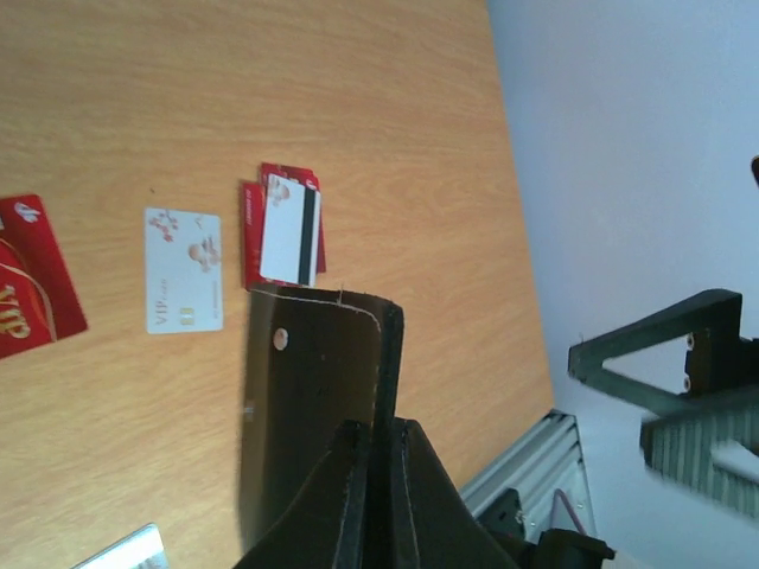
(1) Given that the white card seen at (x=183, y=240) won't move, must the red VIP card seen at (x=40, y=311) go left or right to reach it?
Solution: right
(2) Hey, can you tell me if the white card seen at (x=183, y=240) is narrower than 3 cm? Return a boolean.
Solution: false
